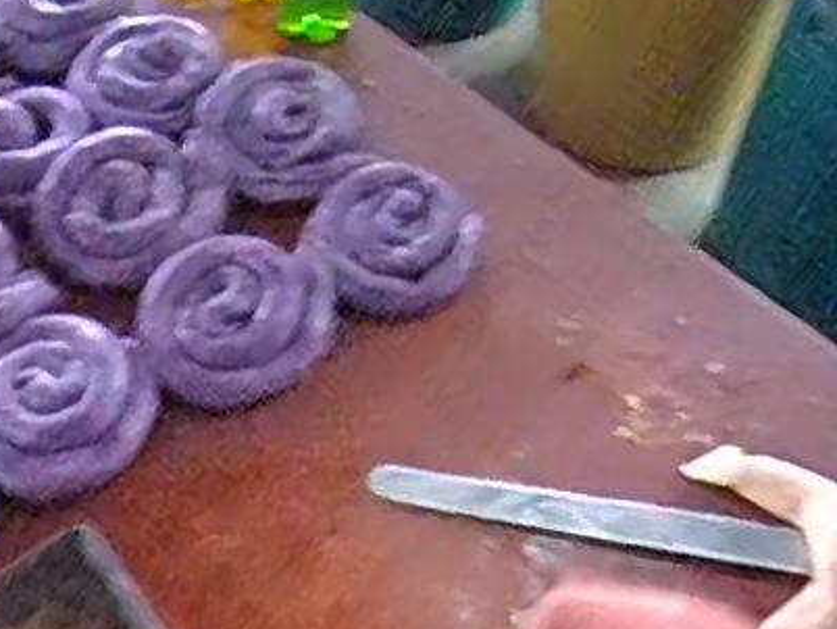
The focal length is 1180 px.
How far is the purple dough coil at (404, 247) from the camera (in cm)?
75.3
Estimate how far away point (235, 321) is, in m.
0.694
